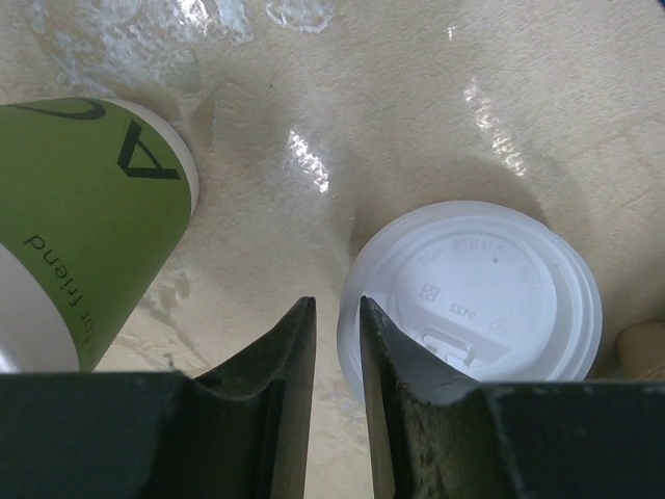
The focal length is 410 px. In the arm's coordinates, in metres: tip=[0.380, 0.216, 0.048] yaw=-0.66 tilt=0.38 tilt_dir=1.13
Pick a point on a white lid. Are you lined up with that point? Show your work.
White lid: pixel (472, 278)
Going straight down, the gripper lands at: (344, 257)
Offset right in the picture ≈ 0.053 m
Offset up in the picture ≈ -0.001 m
Picture right, in the arm's axes = (cos(yaw), sin(yaw)) = (cos(-0.66), sin(-0.66)) = (0.790, -0.613)
Picture up, in the arm's axes = (-sin(yaw), cos(yaw)) = (0.613, 0.790)
Move = offset right · picture right + offset up · picture up = 0.053 · (0.790, -0.613) + (-0.001) · (0.613, 0.790) = (0.041, -0.033) m
Goal = tip + move = (0.380, 0.216) + (0.041, -0.033) = (0.421, 0.183) m
Length of the move = √(0.041² + (-0.033)²) = 0.053 m
Lined up (within 0.02 m)? 0.053 ≥ 0.02, so no
